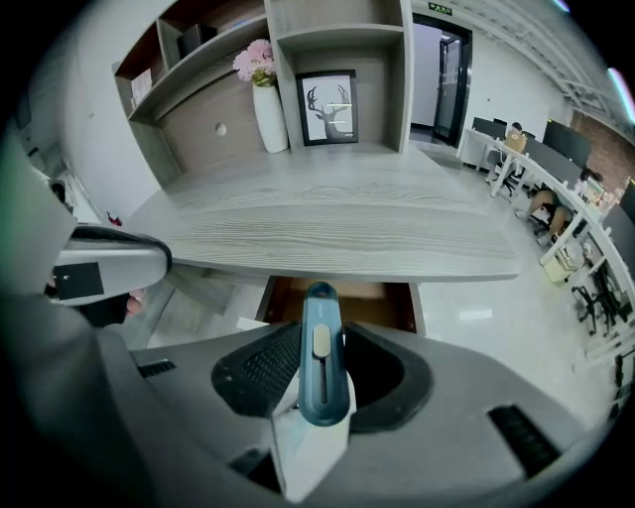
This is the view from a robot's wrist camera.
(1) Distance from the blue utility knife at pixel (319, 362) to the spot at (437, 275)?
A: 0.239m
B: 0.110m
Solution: B
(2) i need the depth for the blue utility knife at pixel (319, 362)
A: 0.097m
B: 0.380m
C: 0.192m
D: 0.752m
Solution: A
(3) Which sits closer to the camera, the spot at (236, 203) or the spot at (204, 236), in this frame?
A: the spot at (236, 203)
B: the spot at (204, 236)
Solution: B
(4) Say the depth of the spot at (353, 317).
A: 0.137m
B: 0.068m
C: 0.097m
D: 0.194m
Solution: D
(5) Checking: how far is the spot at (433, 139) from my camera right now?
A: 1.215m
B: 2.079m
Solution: B
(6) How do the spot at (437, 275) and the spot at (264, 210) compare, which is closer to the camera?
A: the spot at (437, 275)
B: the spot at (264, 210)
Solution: A
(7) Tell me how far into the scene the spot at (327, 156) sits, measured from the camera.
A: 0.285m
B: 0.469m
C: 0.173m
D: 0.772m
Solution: A
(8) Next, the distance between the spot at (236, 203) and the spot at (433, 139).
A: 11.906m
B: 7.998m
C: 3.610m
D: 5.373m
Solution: C
